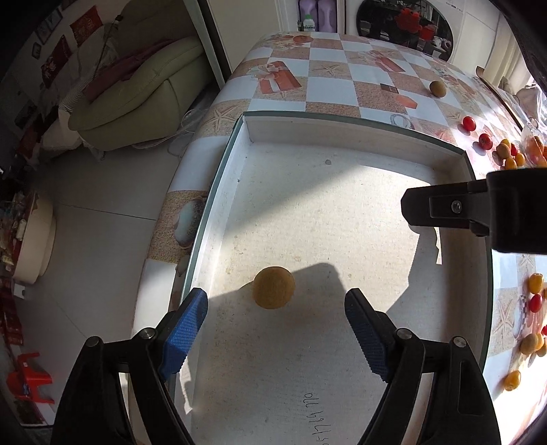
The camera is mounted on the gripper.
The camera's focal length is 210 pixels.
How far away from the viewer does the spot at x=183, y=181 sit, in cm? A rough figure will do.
18
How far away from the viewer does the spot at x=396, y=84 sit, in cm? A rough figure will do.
21
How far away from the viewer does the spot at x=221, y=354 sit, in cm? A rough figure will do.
13
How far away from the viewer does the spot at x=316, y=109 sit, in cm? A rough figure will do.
20
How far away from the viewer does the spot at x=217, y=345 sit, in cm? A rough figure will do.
13
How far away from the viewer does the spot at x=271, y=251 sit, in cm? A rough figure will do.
15
